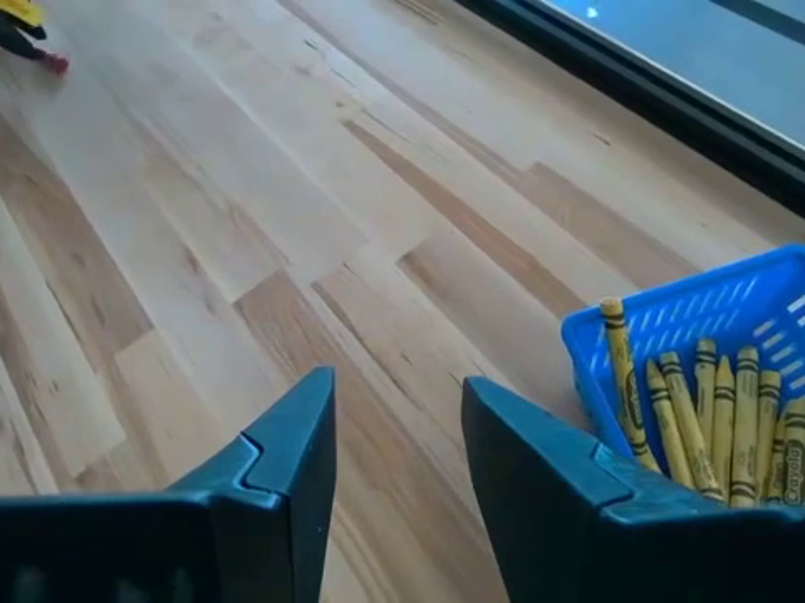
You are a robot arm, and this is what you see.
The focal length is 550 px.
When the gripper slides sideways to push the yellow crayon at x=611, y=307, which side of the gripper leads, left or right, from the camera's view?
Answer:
right
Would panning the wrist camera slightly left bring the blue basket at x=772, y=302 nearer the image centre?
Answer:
no
